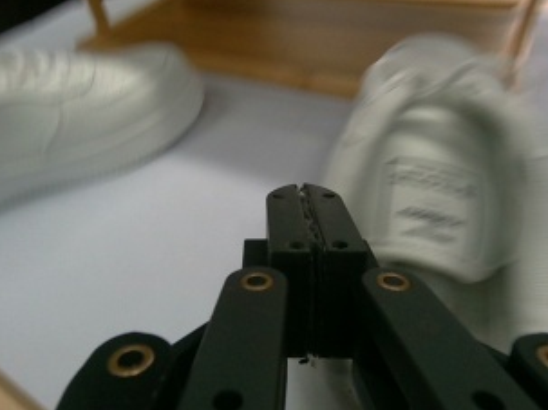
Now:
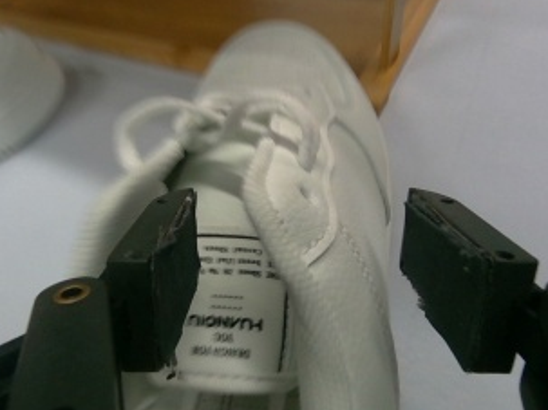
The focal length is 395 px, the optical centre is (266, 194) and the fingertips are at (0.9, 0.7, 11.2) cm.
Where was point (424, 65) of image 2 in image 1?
[534, 90]
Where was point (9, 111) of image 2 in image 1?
[166, 115]
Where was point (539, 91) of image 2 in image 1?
out of view
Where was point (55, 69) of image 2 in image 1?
[199, 84]
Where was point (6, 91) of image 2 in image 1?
[167, 97]
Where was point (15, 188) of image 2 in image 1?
[169, 184]
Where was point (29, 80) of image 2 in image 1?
[185, 90]
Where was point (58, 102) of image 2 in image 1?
[198, 114]
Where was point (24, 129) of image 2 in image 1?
[173, 133]
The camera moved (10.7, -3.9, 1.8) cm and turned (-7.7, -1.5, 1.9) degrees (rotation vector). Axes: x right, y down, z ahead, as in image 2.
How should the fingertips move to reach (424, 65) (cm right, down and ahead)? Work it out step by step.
Match in image 1: (534, 90)
Lens distortion: small
Without the rotation = (534, 90) rotated by (7.7, 1.5, -1.9) degrees = (558, 18)
Disparity in x = 558 − 424 = 134 px
Pixels from centre = 558 − 266 = 292 px
Depth = (focal length × move right − pixels from centre × move ahead) ÷ disparity = (395 × 10.7 − 292 × 1.8) ÷ 134 = (4226.5 − 525.6) ÷ 134 = 3700.9 ÷ 134 = 27.6 cm
Right of the camera = (x − centre x) × depth ÷ focal length = (424 − 266) × 27.6 ÷ 395 = 11.0 cm
Down from the camera = (y − centre y) × depth ÷ focal length = (65 − 194) × 27.6 ÷ 395 = -9.0 cm
Offset = (right, down, depth) − fingertips = (11.0, -9.0, 27.6) − (0.9, 0.7, 11.2) = (10.1, -9.7, 16.4) cm
If I closed now, would that point be between the fingertips? no
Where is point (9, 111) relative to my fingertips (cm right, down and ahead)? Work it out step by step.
Match in image 1: (166, 115)
Lens distortion: small
Without the rotation = (166, 115) rotated by (7.7, 1.5, -1.9) degrees = (170, 62)
Disparity in x = 170 − 9 = 161 px
Pixels from centre = 170 − 266 = -96 px
Depth = (focal length × move right − pixels from centre × move ahead) ÷ disparity = (395 × 10.7 − (-96) × 1.8) ÷ 161 = (4226.5 − (-172.8)) ÷ 161 = 4399.3 ÷ 161 = 27.3 cm
Right of the camera ≈ -18.0 cm
Down from the camera ≈ -5.8 cm
Offset = (right, down, depth) − fingertips = (-18.0, -5.8, 27.3) − (0.9, 0.7, 11.2) = (-18.9, -6.5, 16.1) cm
If I closed now, would that point be between the fingertips? no
